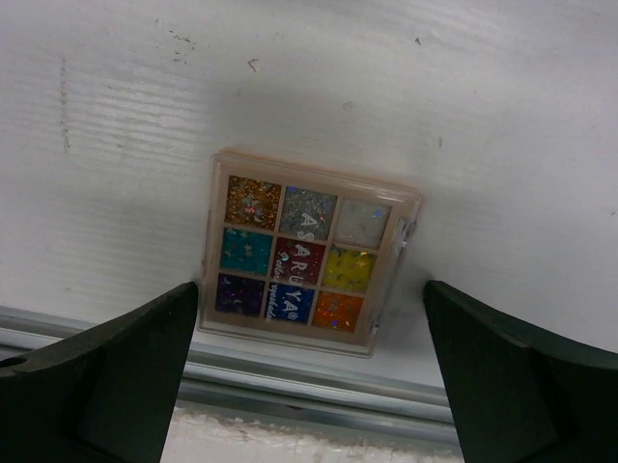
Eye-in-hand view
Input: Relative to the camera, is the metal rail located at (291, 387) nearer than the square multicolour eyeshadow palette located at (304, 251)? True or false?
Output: False
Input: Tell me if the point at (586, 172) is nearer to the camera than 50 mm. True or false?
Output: False
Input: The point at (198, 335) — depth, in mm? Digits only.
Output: 156
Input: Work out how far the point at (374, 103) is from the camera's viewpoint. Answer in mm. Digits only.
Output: 119
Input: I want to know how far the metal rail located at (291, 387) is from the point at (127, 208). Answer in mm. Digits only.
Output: 101
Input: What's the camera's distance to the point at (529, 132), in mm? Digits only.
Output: 122
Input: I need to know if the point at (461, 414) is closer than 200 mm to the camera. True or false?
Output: True
